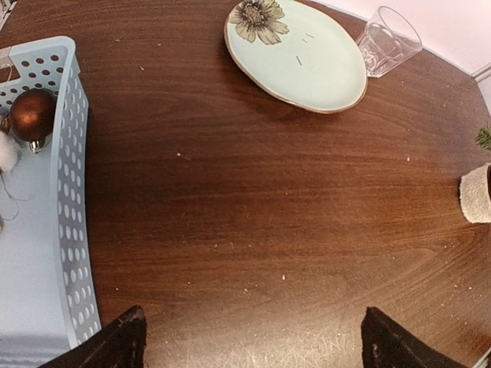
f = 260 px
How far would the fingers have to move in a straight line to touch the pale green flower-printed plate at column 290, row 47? approx 0.314 metres
